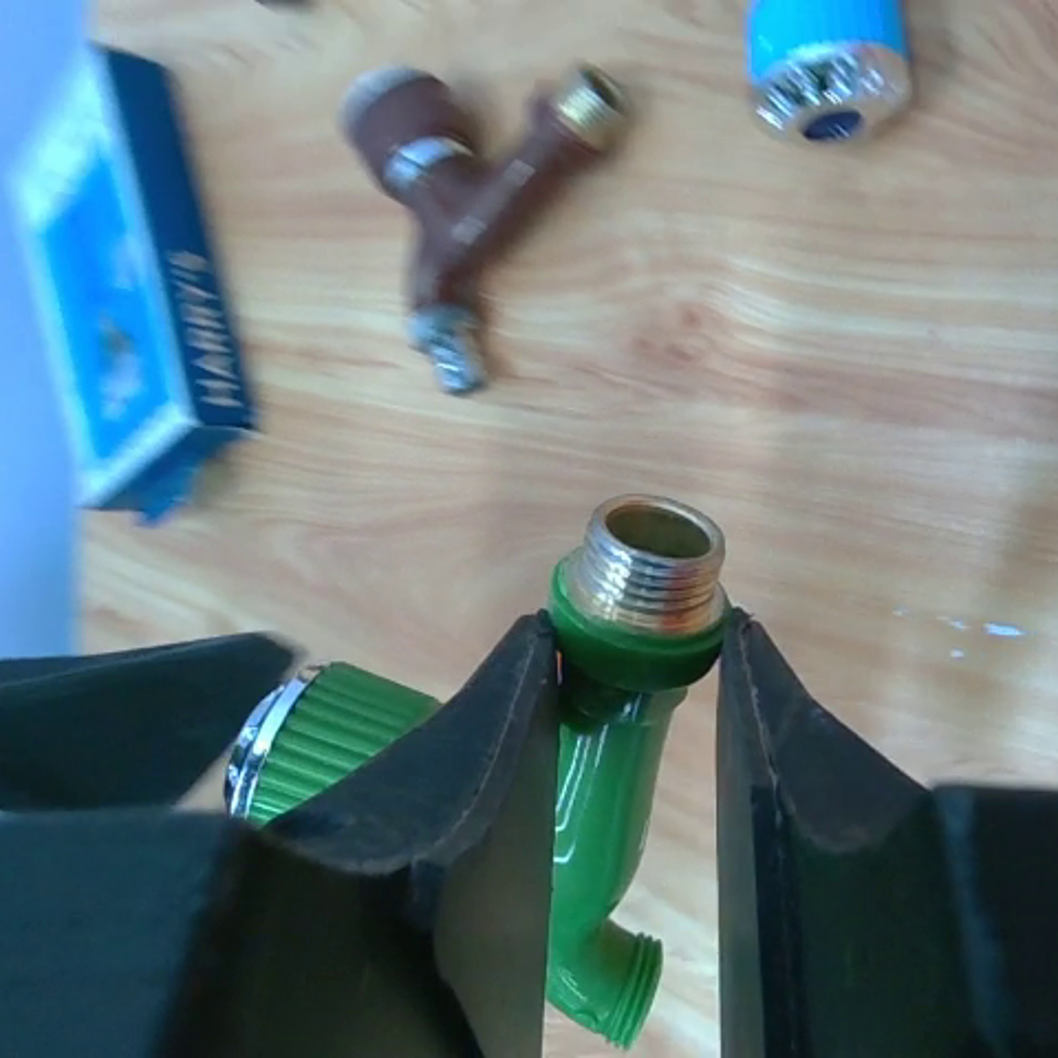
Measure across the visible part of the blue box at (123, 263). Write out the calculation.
Real size ≈ 21.0 cm
Edge pixels: (78, 60), (177, 503)
Size in the image = √((177 − 78)² + (503 − 60)²) = 454 px
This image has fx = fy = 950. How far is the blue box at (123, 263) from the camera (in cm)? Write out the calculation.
Distance = focal length × real size ÷ size in the image = 950 × 21.0 ÷ 454 = 43.9 cm
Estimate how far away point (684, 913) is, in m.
0.302
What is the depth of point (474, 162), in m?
0.319
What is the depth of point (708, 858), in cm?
29.5
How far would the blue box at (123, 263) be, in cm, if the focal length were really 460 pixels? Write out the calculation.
Distance = focal length × real size ÷ size in the image = 460 × 21.0 ÷ 454 = 21.3 cm
